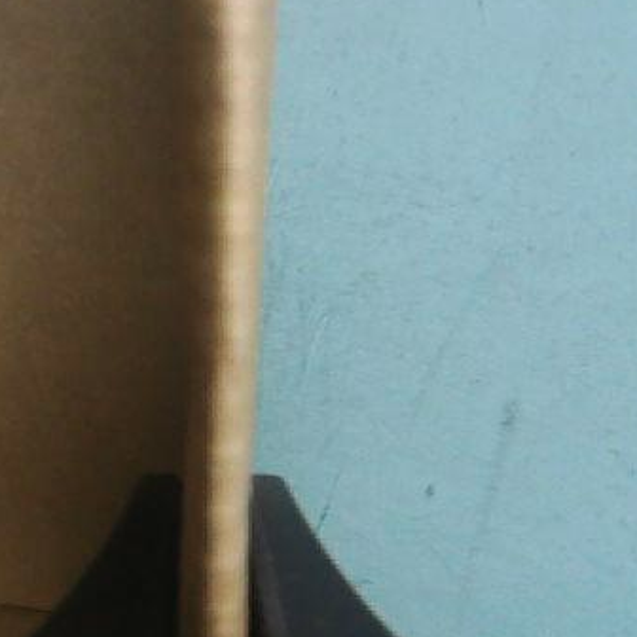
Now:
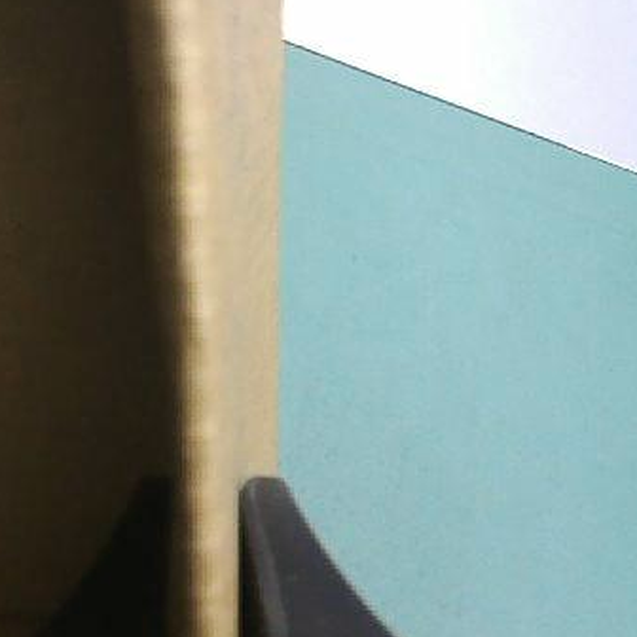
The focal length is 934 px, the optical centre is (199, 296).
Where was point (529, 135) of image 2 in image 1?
out of view
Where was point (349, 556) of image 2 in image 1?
[570, 291]
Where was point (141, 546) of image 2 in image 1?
on the gripper
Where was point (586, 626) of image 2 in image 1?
out of view
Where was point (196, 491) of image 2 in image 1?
moved
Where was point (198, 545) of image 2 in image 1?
moved
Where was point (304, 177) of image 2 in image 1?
out of view
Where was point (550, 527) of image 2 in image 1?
out of view
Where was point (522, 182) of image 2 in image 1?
out of view
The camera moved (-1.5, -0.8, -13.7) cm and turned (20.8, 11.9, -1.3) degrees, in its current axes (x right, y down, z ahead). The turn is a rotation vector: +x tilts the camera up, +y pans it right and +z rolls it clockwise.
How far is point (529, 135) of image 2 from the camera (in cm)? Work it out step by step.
In image 1: out of view, so can't triangulate
Estimated depth: about 61.9 cm
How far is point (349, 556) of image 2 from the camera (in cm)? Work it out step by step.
In image 1: (570, 291)
Lens distortion: small
With the camera's turn undone = (570, 291) rotated by (-20.8, -11.9, 1.3) degrees = (371, 642)
Disparity in y = 642 - 556 = 86 px
Pixels from centre = 642 - 296 = 346 px
Depth = (focal length * move down - pixels from centre * move ahead) / disparity = (934 * (-0.8) - 346 * (-13.7)) / 86 = (-747.2 - (-4740.2)) / 86 = 3993 / 86 = 46.4 cm
